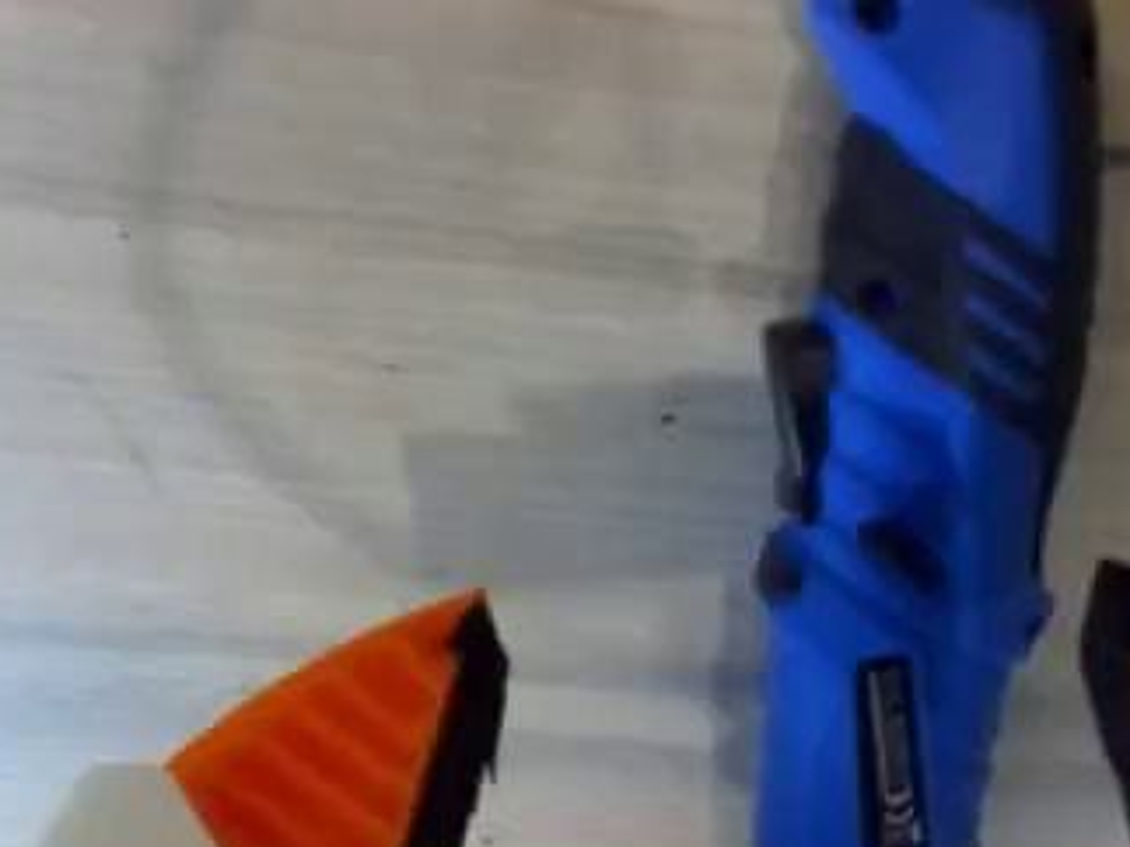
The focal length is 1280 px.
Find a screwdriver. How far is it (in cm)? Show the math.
Pixel: (918, 495)
Endpoints: (783, 509), (1044, 533)
Size in the image = sqrt((1044 - 783)^2 + (533 - 509)^2) = 262 px
True size ≈ 4.6 cm
Distance from the camera = focal length * true size / size in the image = 1280 * 4.6 / 262 = 22.5 cm
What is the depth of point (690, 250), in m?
0.23
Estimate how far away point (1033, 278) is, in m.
0.20
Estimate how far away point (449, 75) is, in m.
0.21
